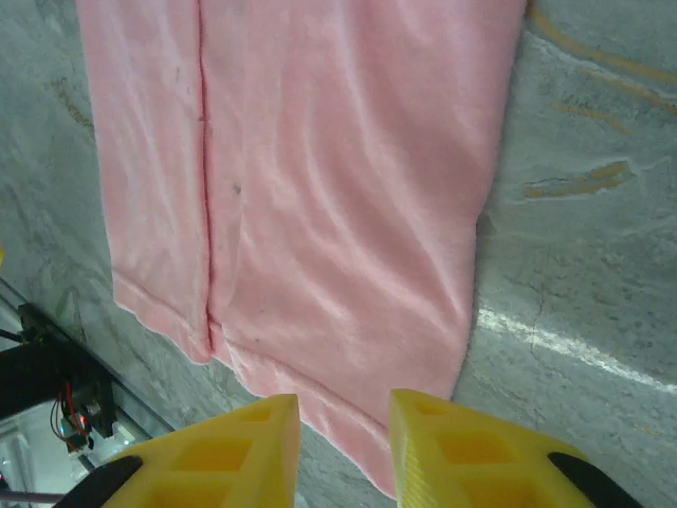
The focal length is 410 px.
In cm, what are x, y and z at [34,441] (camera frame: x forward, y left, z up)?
(59.2, 44.3, -27.1)

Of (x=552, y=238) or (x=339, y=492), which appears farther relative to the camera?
(x=339, y=492)

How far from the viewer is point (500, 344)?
0.125 metres

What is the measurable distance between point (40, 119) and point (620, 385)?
0.389 metres

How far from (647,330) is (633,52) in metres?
0.065

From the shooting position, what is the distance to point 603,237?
0.334 ft

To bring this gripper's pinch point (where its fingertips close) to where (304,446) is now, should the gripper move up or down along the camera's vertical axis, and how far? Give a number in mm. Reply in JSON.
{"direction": "down", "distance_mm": 56}

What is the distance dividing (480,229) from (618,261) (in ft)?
0.115

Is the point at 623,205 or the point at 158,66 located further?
the point at 158,66

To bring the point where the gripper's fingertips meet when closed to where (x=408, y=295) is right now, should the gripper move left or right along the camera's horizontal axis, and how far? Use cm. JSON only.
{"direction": "right", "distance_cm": 2.2}

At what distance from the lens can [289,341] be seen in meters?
0.185

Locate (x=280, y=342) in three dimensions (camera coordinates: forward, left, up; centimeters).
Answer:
(18.9, 2.7, -4.0)

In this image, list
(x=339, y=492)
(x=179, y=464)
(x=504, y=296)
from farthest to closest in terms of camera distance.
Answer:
(x=339, y=492), (x=504, y=296), (x=179, y=464)

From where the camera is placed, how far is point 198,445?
0.232 ft

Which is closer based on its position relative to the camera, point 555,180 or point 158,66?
point 555,180

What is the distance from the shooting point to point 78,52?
0.821 ft

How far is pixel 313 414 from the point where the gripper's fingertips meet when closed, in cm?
9.5

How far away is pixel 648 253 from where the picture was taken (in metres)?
0.097

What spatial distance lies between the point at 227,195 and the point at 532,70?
0.134m

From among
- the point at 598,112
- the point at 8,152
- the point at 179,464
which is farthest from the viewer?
the point at 8,152

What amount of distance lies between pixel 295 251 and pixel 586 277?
0.344ft

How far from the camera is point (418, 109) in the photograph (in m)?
0.122

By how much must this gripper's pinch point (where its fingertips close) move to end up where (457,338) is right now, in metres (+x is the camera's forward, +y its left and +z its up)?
(0.040, -0.037, 0.008)

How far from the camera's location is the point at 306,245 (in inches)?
6.55

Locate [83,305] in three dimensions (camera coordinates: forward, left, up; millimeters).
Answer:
(347, 217, -43)

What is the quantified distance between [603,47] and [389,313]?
0.319ft

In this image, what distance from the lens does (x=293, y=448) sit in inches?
3.33
